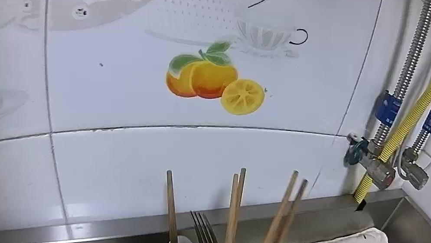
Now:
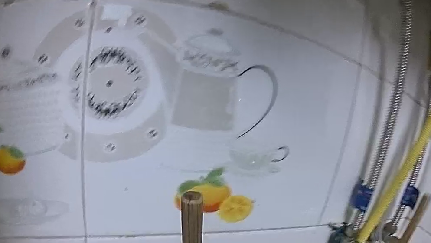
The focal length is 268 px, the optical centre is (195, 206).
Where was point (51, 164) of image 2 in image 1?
[7, 42]
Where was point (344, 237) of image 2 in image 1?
[365, 153]
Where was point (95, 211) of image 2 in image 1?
[61, 97]
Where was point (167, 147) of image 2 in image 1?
[156, 10]
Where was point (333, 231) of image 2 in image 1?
[352, 145]
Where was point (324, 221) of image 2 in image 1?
[344, 131]
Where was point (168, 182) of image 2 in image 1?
[158, 55]
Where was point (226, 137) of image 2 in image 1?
[233, 4]
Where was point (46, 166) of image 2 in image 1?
[0, 46]
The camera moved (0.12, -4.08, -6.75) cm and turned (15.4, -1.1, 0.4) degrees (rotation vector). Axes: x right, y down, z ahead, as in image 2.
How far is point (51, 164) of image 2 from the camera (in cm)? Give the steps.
Same point in image 1: (7, 42)
Lens distortion: too large to triangulate
Estimated depth ≈ 23.5 cm
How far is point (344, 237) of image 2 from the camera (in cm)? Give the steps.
Same point in image 1: (365, 153)
Lens distortion: too large to triangulate
Estimated depth ≈ 39.3 cm
